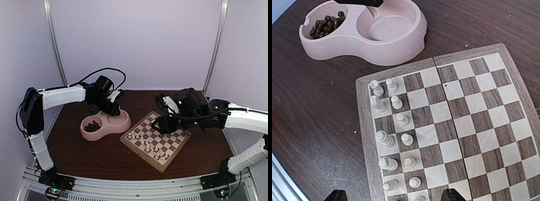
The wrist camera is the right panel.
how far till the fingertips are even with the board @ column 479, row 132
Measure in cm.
15.5 centimetres
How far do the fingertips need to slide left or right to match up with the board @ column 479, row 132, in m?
0.127 metres right
